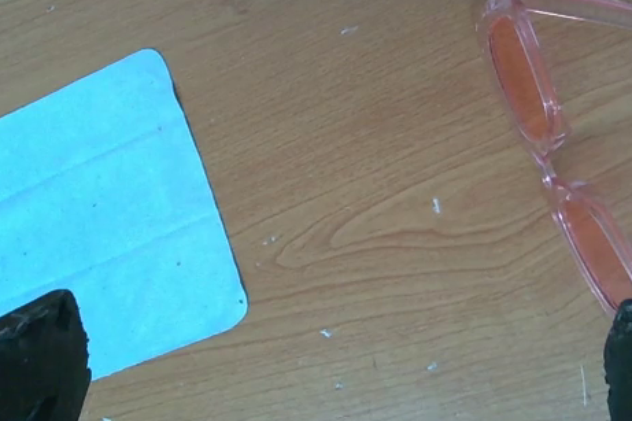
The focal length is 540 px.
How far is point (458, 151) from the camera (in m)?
0.237
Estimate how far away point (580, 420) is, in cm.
21.9
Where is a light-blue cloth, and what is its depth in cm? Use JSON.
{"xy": [81, 194], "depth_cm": 26.6}
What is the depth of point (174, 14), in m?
0.266
